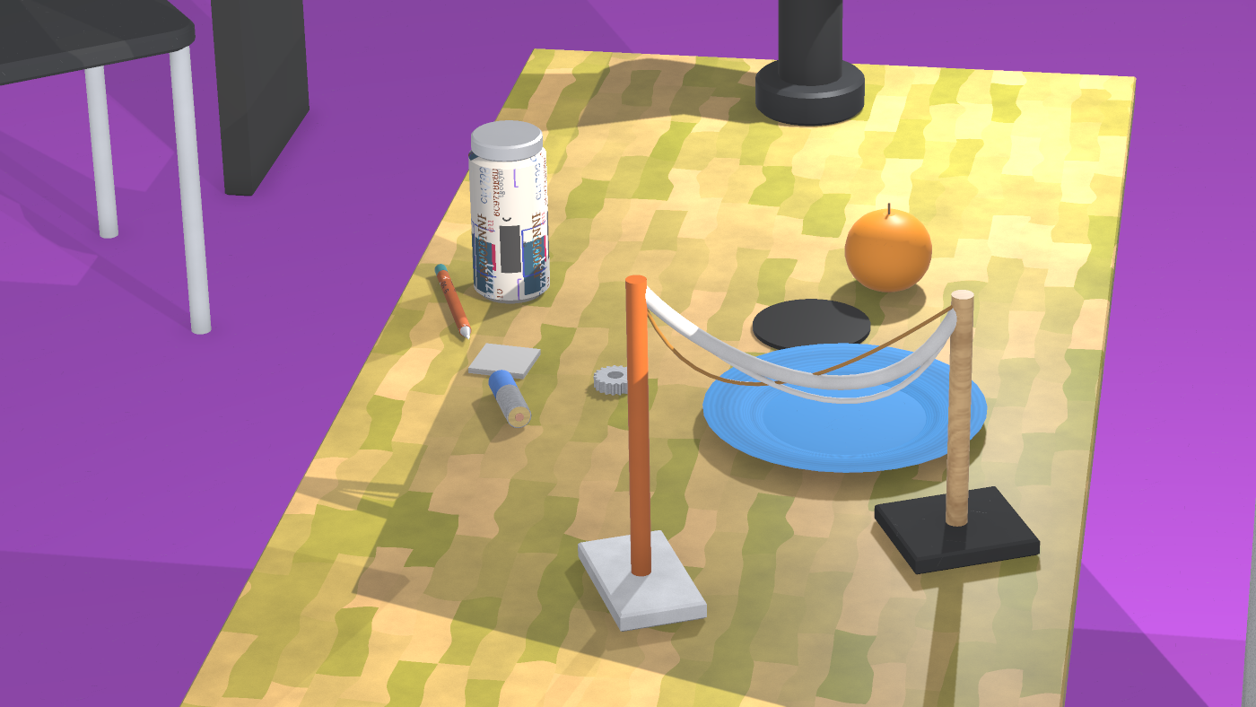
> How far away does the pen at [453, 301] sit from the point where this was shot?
~3.13 m
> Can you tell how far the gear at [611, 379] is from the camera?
~2.99 m
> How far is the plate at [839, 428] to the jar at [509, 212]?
~0.39 m
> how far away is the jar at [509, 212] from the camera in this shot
~3.10 m
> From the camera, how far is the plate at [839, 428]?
~2.91 m
